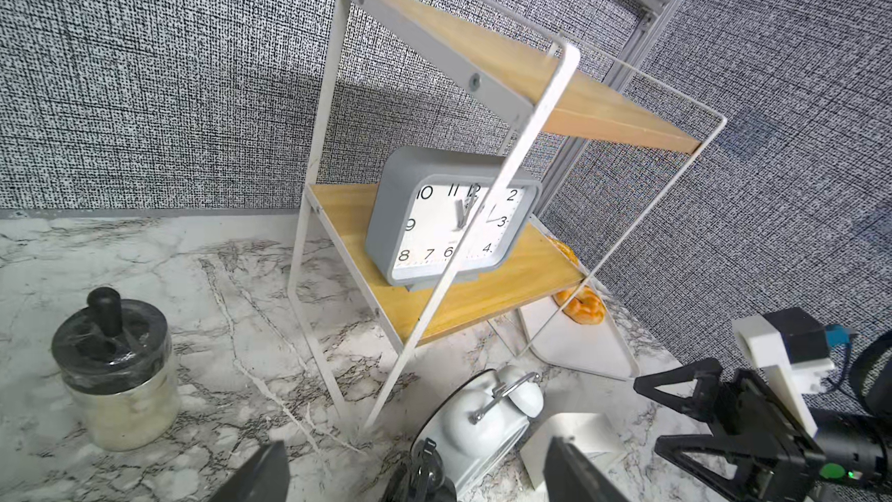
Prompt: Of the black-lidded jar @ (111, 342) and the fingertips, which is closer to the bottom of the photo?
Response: The fingertips are closer to the bottom edge than the black-lidded jar @ (111, 342).

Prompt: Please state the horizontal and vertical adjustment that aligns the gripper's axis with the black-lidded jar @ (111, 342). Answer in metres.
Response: Shift 0.199 m left and 0.058 m down.

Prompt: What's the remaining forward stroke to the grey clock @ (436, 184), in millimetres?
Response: About 180 mm along the axis.

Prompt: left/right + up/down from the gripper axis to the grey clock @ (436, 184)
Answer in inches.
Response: Shift 0.7 in right and 1.0 in up.

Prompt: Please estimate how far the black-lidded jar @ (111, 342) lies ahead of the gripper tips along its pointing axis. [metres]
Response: 0.119 m forward.

